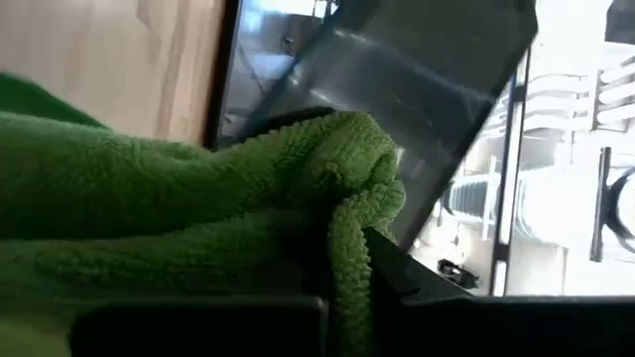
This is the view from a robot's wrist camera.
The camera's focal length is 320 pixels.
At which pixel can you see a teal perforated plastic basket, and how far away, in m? no teal perforated plastic basket visible
